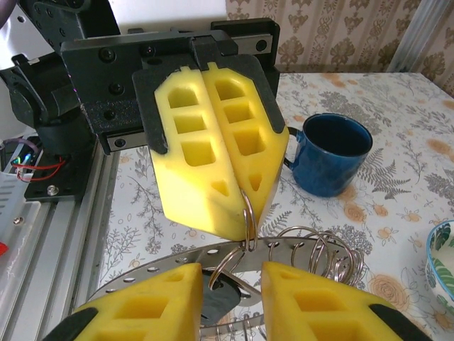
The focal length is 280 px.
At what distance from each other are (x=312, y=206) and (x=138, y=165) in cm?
25.6

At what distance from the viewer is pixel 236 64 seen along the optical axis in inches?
4.43

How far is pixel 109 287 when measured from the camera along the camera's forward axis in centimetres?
10.1

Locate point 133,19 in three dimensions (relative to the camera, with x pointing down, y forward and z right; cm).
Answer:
(-6.8, 12.4, -4.3)

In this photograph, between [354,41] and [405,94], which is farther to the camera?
[354,41]

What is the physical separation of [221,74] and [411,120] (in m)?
0.568

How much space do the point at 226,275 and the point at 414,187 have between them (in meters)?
0.420

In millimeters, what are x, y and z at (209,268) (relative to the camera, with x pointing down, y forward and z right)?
(36, 101, -7)

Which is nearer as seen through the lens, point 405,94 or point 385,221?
point 385,221

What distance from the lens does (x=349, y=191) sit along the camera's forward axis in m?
0.400

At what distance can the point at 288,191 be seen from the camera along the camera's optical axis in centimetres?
39.2

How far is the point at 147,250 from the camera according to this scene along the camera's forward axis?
1.041 feet

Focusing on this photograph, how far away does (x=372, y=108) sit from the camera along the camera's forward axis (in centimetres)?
56.6

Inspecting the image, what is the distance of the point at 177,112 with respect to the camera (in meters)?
0.098

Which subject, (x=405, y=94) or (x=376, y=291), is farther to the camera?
(x=405, y=94)

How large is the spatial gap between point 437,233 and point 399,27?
62.2 cm

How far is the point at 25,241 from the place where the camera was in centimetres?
31.3
